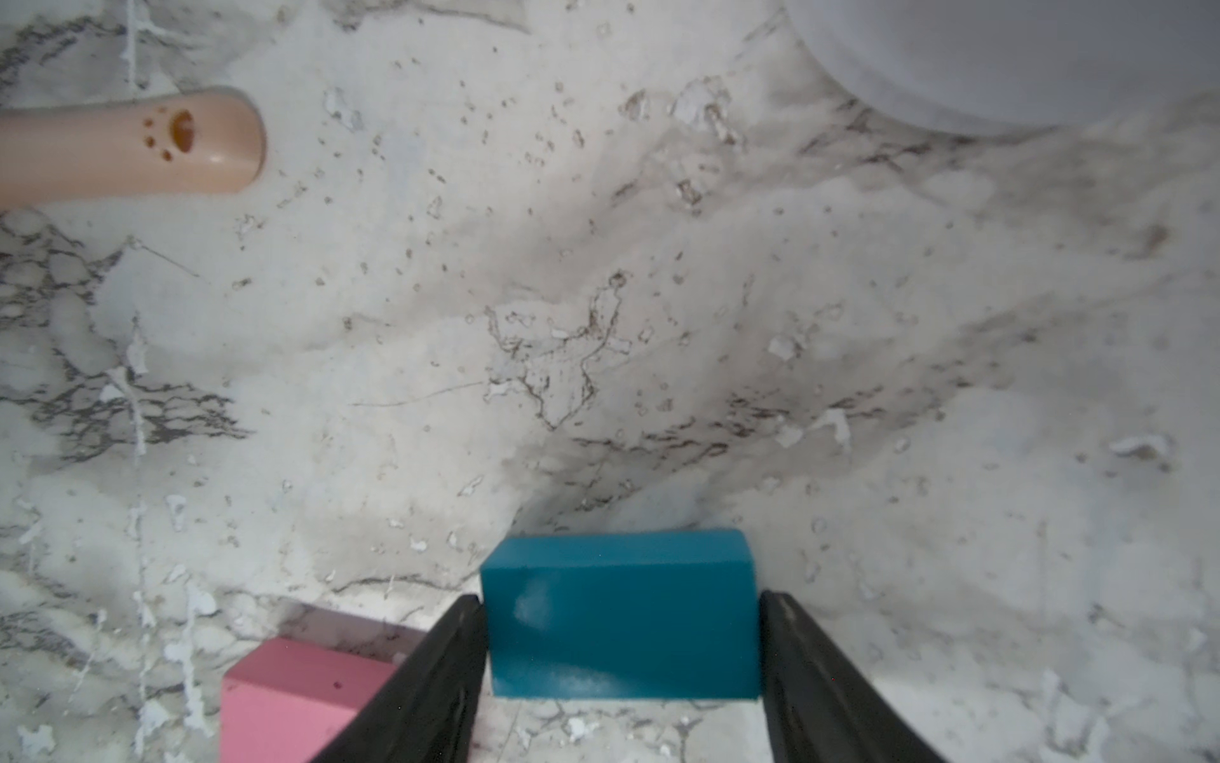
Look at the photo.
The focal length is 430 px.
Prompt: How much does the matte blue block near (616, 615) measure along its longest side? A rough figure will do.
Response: Approximately 2 inches

